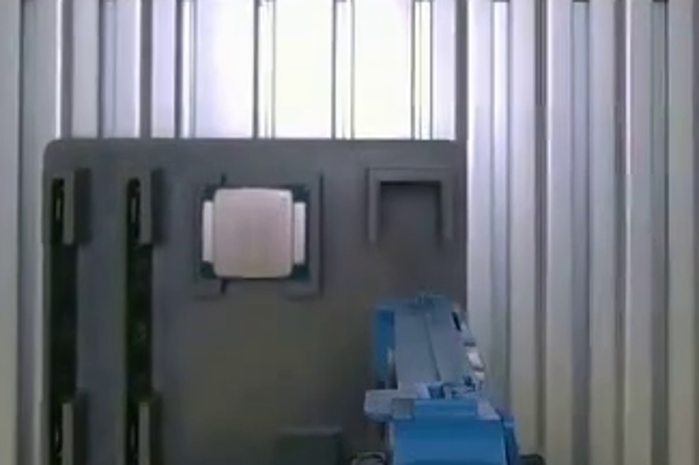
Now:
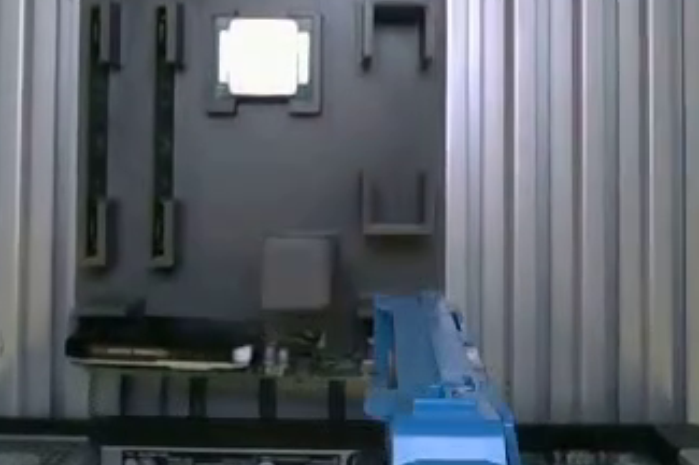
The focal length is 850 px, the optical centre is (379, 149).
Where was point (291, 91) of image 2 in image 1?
[285, 272]
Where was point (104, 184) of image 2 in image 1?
[72, 378]
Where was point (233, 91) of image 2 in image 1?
[218, 272]
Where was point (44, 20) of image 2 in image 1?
[3, 182]
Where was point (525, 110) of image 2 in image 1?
[560, 284]
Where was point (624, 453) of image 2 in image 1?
out of view
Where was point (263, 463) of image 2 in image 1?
out of view
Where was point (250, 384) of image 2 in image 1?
out of view
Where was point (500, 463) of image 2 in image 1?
on the gripper
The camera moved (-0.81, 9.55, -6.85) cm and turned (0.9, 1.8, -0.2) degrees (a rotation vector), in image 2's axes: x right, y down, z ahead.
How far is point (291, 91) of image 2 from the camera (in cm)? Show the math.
In image 1: (285, 272)
Lens distortion: small
Corrected for the turn = (285, 272) rotated by (-0.9, -1.8, 0.2) degrees = (257, 286)
Disparity in y = 286 − 91 = 195 px
Pixels from centre = 286 − 149 = 137 px
Depth = (focal length × move down − pixels from centre × move ahead) / disparity = (850 × 9.55 − 137 × (-6.85)) / 195 = (8117.5 − (-938.45)) / 195 = 9055.95 / 195 = 46.4 cm
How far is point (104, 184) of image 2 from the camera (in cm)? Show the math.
In image 1: (72, 378)
Lens distortion: small
Corrected for the turn = (72, 378) rotated by (-0.9, -1.8, 0.2) degrees = (39, 394)
Disparity in y = 394 − 184 = 210 px
Pixels from centre = 394 − 149 = 245 px
Depth = (focal length × move down − pixels from centre × move ahead) / disparity = (850 × 9.55 − 245 × (-6.85)) / 210 = (8117.5 − (-1678.25)) / 210 = 9795.75 / 210 = 46.6 cm
